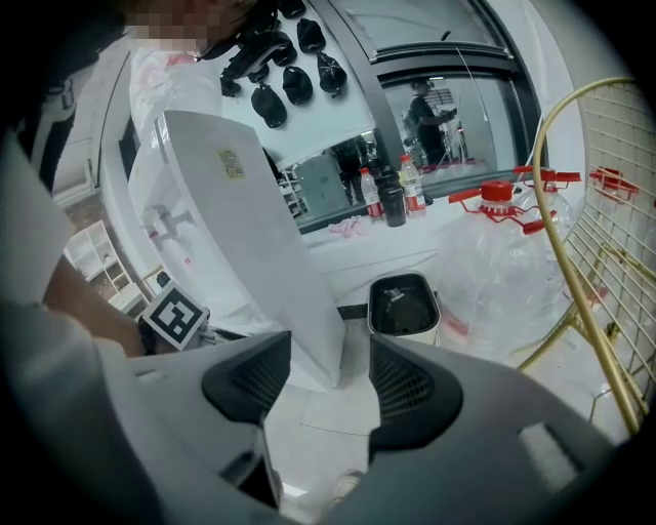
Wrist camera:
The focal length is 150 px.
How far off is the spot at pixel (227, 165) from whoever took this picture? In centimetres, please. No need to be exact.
Roughly 25 centimetres.
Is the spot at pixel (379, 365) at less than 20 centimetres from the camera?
Yes.
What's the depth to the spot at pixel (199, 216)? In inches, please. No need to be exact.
I'd estimate 8 inches.
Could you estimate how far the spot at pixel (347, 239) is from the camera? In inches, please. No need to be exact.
23 inches, roughly.
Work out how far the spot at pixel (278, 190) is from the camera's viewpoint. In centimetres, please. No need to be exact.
Roughly 42 centimetres from the viewpoint.
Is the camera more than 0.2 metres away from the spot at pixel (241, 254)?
Yes.
